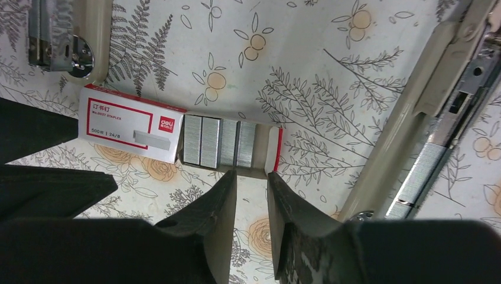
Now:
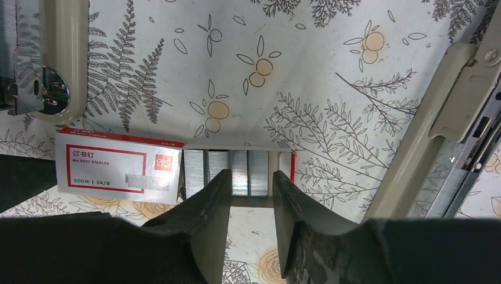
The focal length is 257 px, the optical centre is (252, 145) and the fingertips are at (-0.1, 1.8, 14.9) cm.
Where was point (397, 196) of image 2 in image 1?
[380, 174]
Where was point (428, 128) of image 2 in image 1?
[412, 105]
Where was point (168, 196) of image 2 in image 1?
[167, 155]
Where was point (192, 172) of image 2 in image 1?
[191, 136]
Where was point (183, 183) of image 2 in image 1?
[182, 145]
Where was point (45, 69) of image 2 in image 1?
[77, 39]
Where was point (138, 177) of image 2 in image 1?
[144, 134]
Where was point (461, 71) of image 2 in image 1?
[446, 49]
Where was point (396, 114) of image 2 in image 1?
[383, 92]
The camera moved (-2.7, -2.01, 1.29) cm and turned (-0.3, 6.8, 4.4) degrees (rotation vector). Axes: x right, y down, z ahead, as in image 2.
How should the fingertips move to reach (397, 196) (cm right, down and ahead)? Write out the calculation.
In image 1: (380, 174)
Lens distortion: small
With the camera's turn undone = (380, 174) rotated by (0.3, -6.8, -4.4) degrees = (346, 163)
Disparity in x = 346 - 397 = -51 px
Pixels from centre = 346 - 252 = 94 px
Depth = (focal length * move right - pixels from centre * move ahead) / disparity = (257 * (-2.7) - 94 * 1.29) / (-51) = (-693.9 - 121.26) / (-51) = -815.16 / (-51) = 16.0 cm
Right of the camera = (x - centre x) * depth / focal length = (397 - 252) * 16.0 / 257 = 9.0 cm
Down from the camera = (y - centre y) * depth / focal length = (196 - 145) * 16.0 / 257 = 3.2 cm
Offset = (right, down, depth) - fingertips = (9.0, 3.2, 16.0) - (-0.1, 1.8, 14.9) = (9.1, 1.4, 1.1) cm
Is that point where the fingertips would close? no
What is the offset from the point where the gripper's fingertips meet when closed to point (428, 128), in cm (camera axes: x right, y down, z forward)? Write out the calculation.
In image 1: (412, 105)
Lens distortion: small
With the camera's turn undone = (412, 105) rotated by (0.3, -6.8, -4.4) degrees = (369, 96)
Disparity in x = 369 - 428 = -59 px
Pixels from centre = 369 - 252 = 117 px
Depth = (focal length * move right - pixels from centre * move ahead) / disparity = (257 * (-2.7) - 117 * 1.29) / (-59) = (-693.9 - 150.93) / (-59) = -844.83 / (-59) = 14.3 cm
Right of the camera = (x - centre x) * depth / focal length = (428 - 252) * 14.3 / 257 = 9.8 cm
Down from the camera = (y - centre y) * depth / focal length = (128 - 145) * 14.3 / 257 = -0.9 cm
Offset = (right, down, depth) - fingertips = (9.8, -0.9, 14.3) - (-0.1, 1.8, 14.9) = (9.9, -2.7, -0.6) cm
Is that point where the fingertips would close? no
